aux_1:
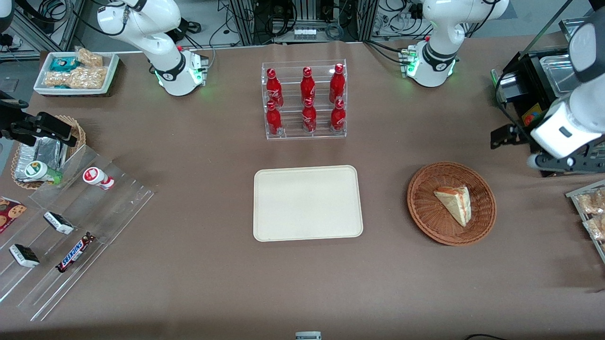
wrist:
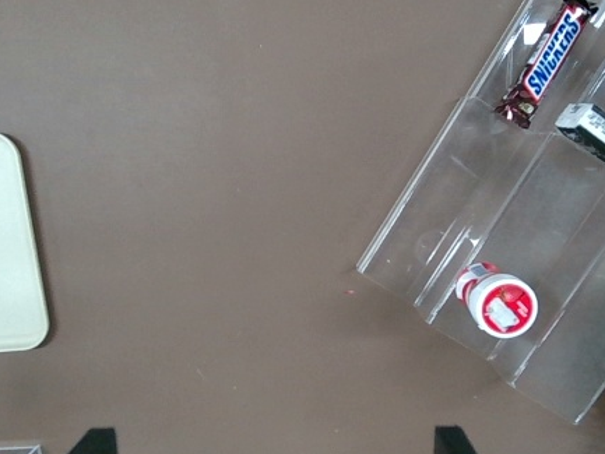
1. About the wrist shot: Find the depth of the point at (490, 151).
24 in
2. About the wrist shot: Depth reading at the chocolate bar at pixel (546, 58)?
20 in
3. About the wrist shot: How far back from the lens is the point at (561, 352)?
22 in
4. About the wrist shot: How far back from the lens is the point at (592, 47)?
22 in
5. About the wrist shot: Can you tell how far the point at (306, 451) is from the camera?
26 in
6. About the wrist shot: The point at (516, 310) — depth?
17 in
